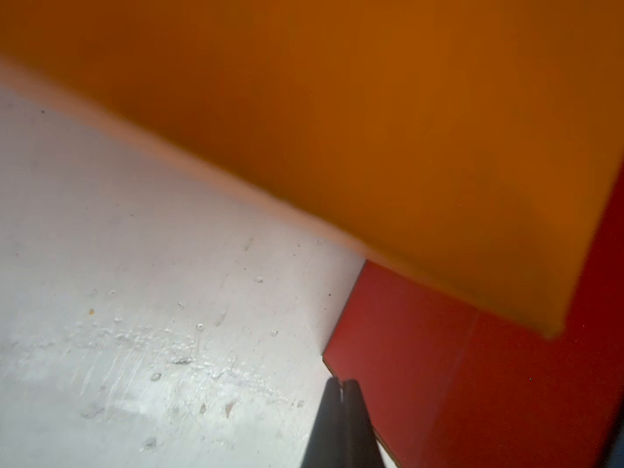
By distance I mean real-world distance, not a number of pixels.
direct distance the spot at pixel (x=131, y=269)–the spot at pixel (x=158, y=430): 3 inches.
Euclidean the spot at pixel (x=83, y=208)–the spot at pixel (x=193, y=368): 3 inches.
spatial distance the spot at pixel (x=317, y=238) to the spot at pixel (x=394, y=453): 4 inches.
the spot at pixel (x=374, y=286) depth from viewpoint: 6 inches.
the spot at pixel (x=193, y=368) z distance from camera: 6 inches.
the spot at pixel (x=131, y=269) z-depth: 5 inches.
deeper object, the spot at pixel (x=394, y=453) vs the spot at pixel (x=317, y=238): The spot at pixel (x=317, y=238).
